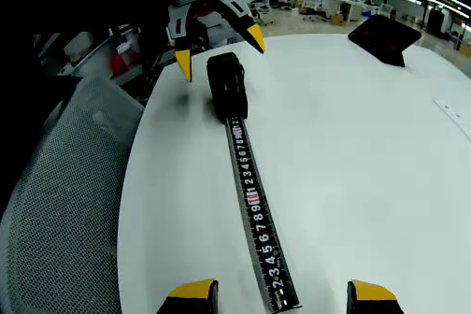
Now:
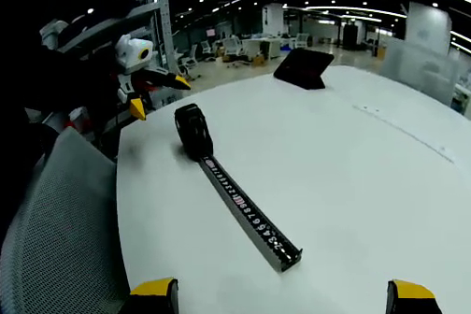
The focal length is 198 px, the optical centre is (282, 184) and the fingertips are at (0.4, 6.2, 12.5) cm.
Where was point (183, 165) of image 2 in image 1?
[208, 125]
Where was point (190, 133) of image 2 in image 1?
[219, 88]
